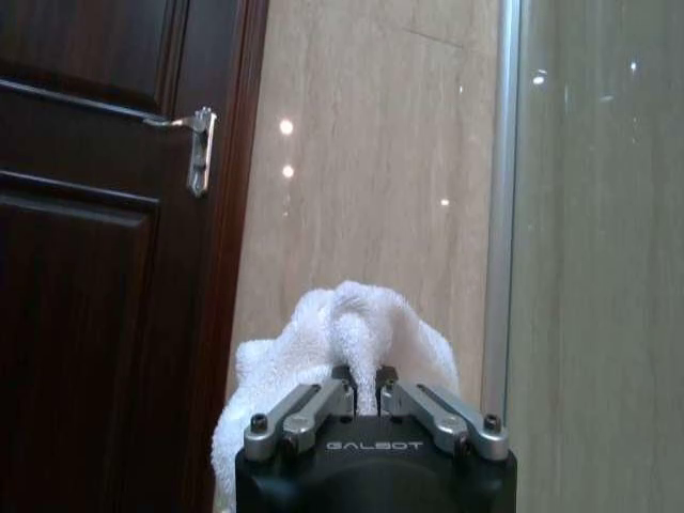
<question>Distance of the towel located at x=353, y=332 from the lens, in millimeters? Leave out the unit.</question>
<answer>200</answer>
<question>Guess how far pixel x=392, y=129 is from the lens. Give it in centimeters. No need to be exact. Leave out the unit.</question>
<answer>73</answer>
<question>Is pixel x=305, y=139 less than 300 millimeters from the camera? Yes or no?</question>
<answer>no</answer>
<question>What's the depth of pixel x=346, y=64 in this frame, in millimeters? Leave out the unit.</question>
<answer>721</answer>
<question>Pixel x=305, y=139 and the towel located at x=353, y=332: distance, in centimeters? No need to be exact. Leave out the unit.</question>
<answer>54</answer>
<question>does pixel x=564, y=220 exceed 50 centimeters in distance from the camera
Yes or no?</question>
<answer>yes</answer>
